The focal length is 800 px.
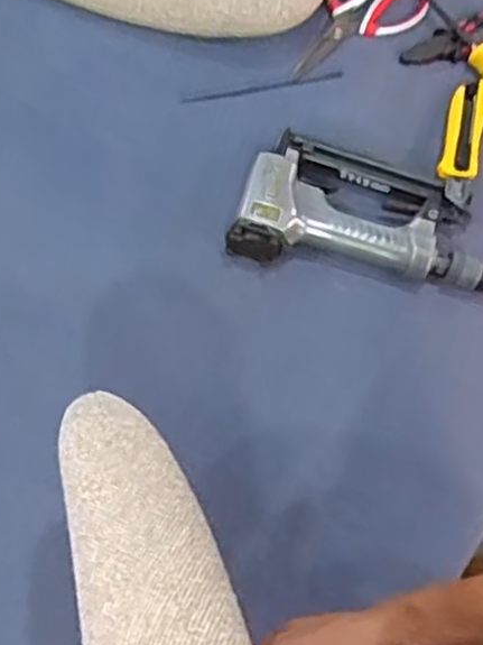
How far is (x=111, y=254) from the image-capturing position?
0.668 metres

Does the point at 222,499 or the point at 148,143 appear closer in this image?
the point at 222,499

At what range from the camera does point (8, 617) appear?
1.775ft

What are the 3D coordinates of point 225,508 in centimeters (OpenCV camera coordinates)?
(-1.2, 13.9, 60.1)

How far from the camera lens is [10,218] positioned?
67.1 centimetres

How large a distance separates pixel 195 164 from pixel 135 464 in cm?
41.8

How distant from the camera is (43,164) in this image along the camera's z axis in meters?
0.697

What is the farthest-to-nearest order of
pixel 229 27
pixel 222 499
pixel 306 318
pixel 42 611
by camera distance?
pixel 229 27 → pixel 306 318 → pixel 222 499 → pixel 42 611

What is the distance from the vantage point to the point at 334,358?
0.677 m

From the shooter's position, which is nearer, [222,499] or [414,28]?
[222,499]

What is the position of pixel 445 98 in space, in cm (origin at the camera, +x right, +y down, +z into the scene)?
(20.4, -22.6, 81.6)

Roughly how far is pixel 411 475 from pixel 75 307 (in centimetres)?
30.0

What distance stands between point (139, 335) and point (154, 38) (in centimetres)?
31.6

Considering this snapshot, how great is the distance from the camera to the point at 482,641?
1.452 ft

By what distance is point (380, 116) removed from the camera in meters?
0.794

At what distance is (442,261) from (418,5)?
311mm

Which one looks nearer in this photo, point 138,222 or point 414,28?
point 138,222

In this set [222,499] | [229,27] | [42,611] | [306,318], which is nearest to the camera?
[42,611]

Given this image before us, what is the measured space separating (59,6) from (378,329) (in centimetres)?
45.4

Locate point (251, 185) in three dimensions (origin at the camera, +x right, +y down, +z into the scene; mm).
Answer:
(8, -116, 675)

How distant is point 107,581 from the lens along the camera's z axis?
32.3cm

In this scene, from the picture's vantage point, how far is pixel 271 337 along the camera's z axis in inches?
26.56

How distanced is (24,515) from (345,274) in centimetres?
33.2
